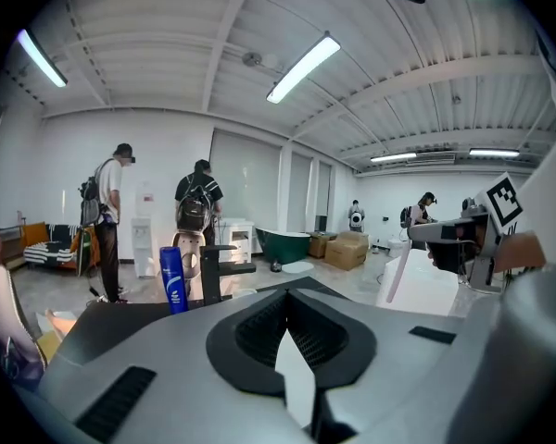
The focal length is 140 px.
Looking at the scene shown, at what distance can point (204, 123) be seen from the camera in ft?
7.017

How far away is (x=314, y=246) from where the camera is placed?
3.022 m

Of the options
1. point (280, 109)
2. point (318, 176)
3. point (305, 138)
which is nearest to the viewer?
point (280, 109)

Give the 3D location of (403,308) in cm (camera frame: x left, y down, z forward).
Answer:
(-123.0, 87.2, 95.8)

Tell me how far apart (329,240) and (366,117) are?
261.9 centimetres

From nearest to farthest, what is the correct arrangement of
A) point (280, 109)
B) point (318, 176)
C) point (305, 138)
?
point (280, 109) < point (305, 138) < point (318, 176)

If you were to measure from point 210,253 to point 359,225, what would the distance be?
163.86 inches

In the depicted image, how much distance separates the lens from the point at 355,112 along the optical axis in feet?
6.213

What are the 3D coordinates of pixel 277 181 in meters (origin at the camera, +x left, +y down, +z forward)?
(0.015, -0.937, 3.175)

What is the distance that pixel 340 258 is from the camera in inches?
99.19

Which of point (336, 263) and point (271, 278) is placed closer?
point (271, 278)

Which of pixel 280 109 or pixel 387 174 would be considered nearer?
pixel 280 109

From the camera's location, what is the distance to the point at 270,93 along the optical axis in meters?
1.447

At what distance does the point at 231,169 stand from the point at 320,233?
2.416 m

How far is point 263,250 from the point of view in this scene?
8.537ft

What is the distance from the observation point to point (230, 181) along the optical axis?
2.630 meters

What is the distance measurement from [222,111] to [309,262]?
11.090 feet

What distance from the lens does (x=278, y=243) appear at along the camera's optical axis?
2418 millimetres

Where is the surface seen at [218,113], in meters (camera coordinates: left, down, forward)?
(1.097, -1.951, 2.049)

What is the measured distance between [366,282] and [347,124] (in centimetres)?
300.1

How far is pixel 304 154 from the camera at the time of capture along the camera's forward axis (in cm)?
339.6

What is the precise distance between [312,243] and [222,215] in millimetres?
1989
